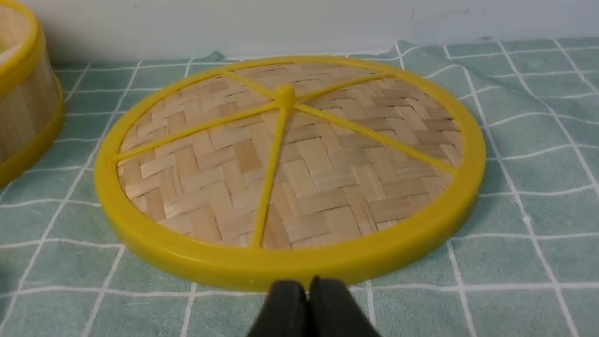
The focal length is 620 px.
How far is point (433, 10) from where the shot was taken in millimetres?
557

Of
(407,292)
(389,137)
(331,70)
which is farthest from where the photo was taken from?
(331,70)

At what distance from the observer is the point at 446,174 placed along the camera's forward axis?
1.228 ft

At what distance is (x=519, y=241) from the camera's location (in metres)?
0.353

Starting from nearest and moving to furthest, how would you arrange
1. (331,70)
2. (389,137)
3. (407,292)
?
1. (407,292)
2. (389,137)
3. (331,70)

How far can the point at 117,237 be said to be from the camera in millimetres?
373

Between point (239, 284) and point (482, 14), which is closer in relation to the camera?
point (239, 284)

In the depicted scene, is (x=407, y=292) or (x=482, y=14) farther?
(x=482, y=14)

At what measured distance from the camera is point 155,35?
0.574m

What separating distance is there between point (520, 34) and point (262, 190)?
332 millimetres

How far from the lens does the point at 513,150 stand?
1.382 feet

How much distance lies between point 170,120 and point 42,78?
0.104 meters

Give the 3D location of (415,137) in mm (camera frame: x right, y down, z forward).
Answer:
(74, -20, 400)

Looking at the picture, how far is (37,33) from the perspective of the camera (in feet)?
1.506

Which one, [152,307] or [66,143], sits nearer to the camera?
[152,307]

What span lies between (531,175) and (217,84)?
23.5cm

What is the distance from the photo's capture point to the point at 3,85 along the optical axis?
16.13 inches

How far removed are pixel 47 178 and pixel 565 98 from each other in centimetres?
38.2

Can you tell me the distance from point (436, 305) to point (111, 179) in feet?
0.703

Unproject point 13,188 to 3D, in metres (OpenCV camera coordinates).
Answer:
(-0.194, 0.013, 0.423)

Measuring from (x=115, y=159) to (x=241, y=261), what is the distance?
137mm

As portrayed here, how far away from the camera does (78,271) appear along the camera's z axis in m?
0.350

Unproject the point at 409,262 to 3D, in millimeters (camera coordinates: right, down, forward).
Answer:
(60, 51, 341)
